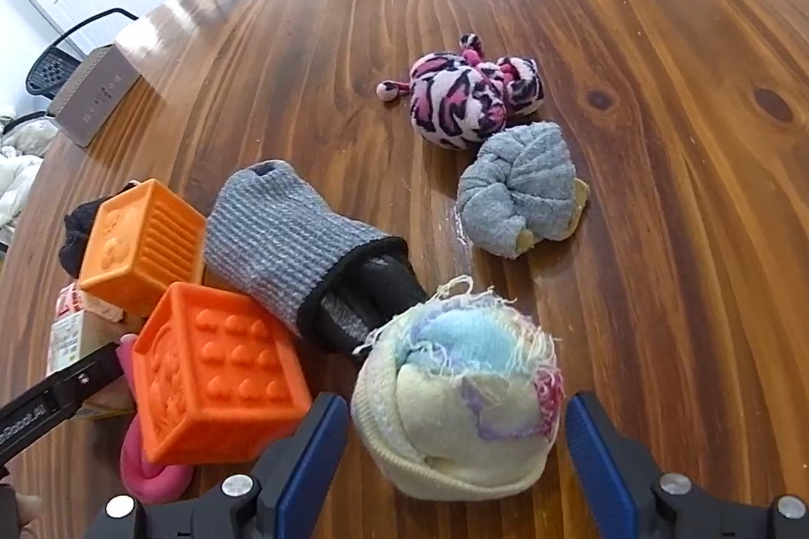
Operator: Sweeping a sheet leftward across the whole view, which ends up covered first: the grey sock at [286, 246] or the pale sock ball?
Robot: the pale sock ball
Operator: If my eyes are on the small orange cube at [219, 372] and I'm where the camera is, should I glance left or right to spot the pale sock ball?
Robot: right
